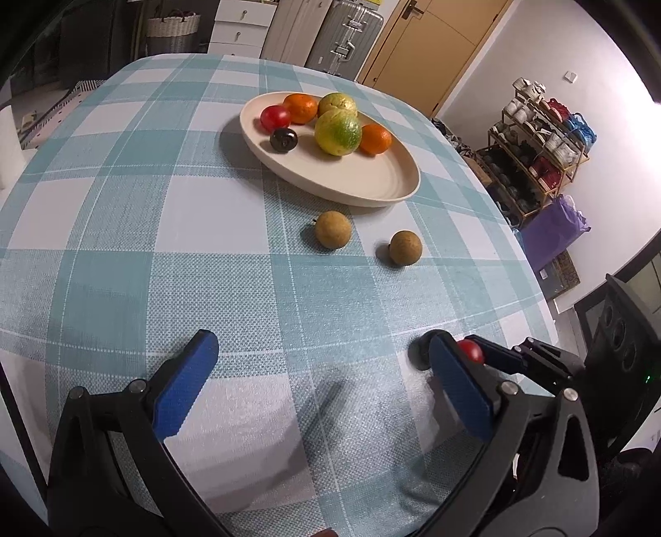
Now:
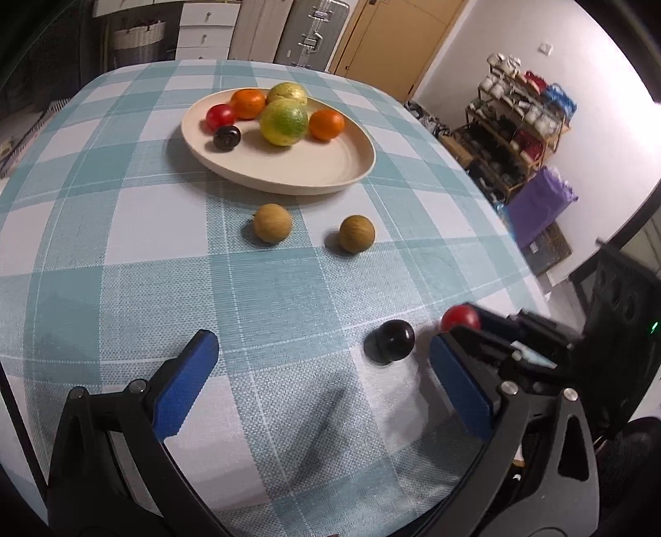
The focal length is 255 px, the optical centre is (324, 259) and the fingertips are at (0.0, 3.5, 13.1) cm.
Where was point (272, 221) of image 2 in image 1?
[336, 228]
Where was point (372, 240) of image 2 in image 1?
[419, 255]
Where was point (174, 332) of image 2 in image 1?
[233, 327]
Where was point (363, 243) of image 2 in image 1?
[412, 257]
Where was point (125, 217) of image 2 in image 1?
[178, 204]
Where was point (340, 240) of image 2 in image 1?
[390, 252]
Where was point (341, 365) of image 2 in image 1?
[389, 368]
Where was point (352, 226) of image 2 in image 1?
[404, 241]
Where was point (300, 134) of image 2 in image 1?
[354, 147]
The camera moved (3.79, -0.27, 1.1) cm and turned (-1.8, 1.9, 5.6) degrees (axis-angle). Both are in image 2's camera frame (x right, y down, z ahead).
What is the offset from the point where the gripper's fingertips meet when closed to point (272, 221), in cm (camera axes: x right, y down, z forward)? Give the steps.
Match in image 1: (336, 228)
Lens distortion: small
Corrected for the turn = (336, 228) rotated by (1.8, -1.9, -5.6) degrees = (324, 219)
Disparity in x = 324 - 272 = 52 px
Pixels from centre = 324 - 324 = 0 px
Depth = (focal length × move right - pixels from centre × move ahead) / disparity = (255 × 3.79 - 0 × 1.1) / 52 = (966.45 - 0) / 52 = 966.45 / 52 = 18.6 cm
Right of the camera = (x - centre x) × depth / focal length = (272 - 324) × 18.6 / 255 = -3.8 cm
Down from the camera = (y - centre y) × depth / focal length = (221 - 259) × 18.6 / 255 = -2.8 cm
From the fingertips = (right, down, depth) - fingertips = (-3.8, -2.8, 18.6) - (0.0, 3.5, 13.1) = (-3.8, -6.3, 5.5) cm
Is that point where the fingertips would close? no
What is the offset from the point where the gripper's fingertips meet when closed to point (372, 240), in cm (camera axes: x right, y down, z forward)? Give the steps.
Match in image 1: (419, 255)
Lens distortion: too large to triangulate
Depth ≈ 20.7 cm
Right of the camera = (x - centre x) × depth / focal length = (372 - 324) × 20.7 / 255 = 3.9 cm
Down from the camera = (y - centre y) × depth / focal length = (240 - 259) × 20.7 / 255 = -1.5 cm
From the fingertips = (right, down, depth) - fingertips = (3.9, -1.5, 20.7) - (0.0, 3.5, 13.1) = (3.9, -5.0, 7.6) cm
Is that point where the fingertips would close? no
